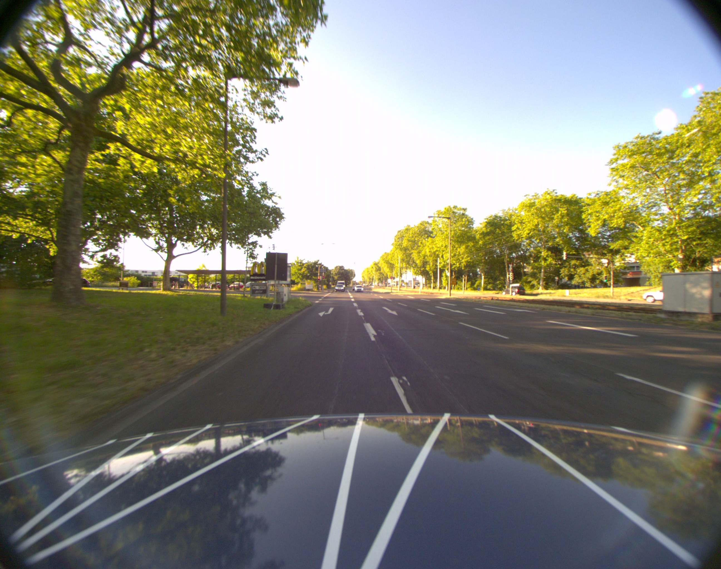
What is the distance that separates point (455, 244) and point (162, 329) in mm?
53513

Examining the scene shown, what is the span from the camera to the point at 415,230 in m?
74.0

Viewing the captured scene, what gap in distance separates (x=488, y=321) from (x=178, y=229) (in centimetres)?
2265

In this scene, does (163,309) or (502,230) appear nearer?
(163,309)

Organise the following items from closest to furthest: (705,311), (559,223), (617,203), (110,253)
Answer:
(705,311)
(110,253)
(617,203)
(559,223)

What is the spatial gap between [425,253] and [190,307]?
61.2 meters

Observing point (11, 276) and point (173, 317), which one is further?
point (11, 276)

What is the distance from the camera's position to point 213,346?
21.1 feet

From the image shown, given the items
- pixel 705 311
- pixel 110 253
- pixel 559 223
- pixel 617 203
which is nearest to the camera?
pixel 705 311

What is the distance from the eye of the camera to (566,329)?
982cm

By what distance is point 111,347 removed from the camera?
216 inches

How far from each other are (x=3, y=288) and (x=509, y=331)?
117 feet

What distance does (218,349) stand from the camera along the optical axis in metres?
6.14

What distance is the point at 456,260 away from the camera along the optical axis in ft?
182

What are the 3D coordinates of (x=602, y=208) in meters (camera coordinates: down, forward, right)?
(-11.07, 35.48, 33.77)

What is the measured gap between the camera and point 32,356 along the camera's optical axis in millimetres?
4448

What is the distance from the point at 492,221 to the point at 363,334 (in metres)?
56.8

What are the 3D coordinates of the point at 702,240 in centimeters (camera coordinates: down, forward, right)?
(-552, 2996, 4035)

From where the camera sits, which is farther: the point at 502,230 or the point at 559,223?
the point at 502,230

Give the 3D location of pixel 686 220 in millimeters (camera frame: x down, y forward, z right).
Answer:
(-8906, 33836, 43397)

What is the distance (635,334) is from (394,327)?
8158 mm

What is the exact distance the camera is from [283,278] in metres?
14.3

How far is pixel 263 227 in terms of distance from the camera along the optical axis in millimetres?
19129
